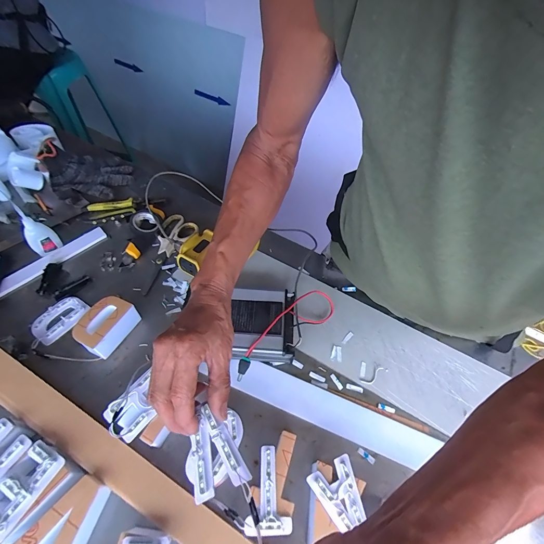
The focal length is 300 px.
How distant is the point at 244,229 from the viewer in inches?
14.82

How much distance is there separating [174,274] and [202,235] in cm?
9.0

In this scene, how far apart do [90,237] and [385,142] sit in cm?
56.6

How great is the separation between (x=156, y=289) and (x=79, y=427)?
0.23 meters

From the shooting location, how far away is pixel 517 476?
0.21m

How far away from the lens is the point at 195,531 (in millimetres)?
331

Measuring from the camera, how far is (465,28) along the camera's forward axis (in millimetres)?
163

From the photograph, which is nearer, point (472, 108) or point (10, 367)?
point (472, 108)

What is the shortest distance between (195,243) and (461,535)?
489 millimetres

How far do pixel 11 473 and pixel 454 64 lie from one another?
561mm

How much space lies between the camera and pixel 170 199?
0.68 m

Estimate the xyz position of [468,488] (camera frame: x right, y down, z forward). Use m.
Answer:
(0.142, 0.157, 0.216)

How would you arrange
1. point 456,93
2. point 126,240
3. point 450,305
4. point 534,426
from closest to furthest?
point 456,93
point 534,426
point 450,305
point 126,240

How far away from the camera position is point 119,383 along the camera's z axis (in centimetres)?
44.2

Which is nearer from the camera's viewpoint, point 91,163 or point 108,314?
point 108,314

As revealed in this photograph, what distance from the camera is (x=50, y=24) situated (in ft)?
3.85

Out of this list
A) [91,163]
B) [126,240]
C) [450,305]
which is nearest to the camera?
[450,305]

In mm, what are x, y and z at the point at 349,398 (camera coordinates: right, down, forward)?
(117, 190, 449)

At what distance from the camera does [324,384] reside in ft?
1.50

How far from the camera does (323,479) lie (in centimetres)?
35.1

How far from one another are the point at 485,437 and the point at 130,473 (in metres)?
0.38

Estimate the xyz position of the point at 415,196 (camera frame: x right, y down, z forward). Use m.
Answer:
(0.127, -0.067, 0.263)

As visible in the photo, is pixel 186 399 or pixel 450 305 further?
pixel 450 305
